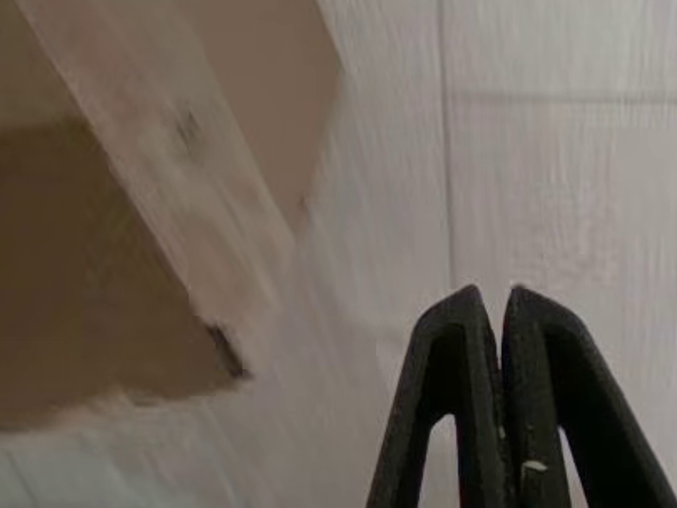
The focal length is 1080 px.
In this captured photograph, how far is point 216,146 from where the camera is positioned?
22.6cm

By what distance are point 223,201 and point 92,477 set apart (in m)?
0.294

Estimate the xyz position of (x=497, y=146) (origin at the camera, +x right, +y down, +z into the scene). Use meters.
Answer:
(0.048, -0.032, 0.331)

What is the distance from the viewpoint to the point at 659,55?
0.990 ft

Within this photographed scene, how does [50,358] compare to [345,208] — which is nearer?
[50,358]

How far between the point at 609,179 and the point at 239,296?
152 mm

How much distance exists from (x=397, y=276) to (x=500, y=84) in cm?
8.4

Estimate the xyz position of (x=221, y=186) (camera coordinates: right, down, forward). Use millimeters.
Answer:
(-23, -13, 224)

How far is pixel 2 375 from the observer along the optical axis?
0.261 m

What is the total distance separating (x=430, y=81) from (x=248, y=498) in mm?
231

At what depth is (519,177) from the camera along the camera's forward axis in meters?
0.337

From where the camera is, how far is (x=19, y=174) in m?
0.330

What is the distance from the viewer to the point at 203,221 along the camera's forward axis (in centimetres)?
21.3

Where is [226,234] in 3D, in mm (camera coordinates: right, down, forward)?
(-22, -3, 221)

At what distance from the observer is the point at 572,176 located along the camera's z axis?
33.4 centimetres

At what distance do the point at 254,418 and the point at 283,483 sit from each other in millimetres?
42

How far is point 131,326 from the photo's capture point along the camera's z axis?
256mm

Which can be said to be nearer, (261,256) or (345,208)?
(261,256)

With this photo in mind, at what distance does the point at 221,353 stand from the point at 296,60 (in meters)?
0.086

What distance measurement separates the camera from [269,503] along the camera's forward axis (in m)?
0.476
